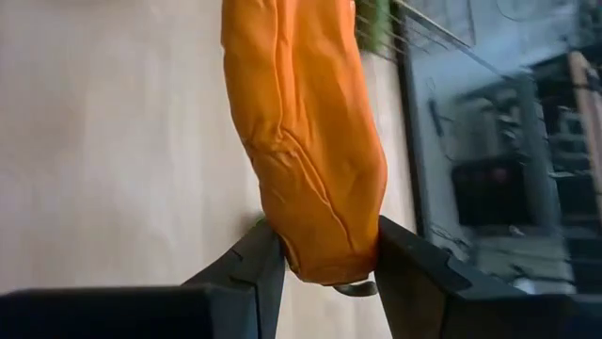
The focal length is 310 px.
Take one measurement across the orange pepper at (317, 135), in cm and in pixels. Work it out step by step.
Real size ~ 3.0 cm
Edge pixels: (245, 150), (373, 124)
Size in the image = sqrt((373 - 245)**2 + (150 - 124)**2) = 131 px
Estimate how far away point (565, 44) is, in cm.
323.1
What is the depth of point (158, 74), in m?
0.273
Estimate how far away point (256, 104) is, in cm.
6.5
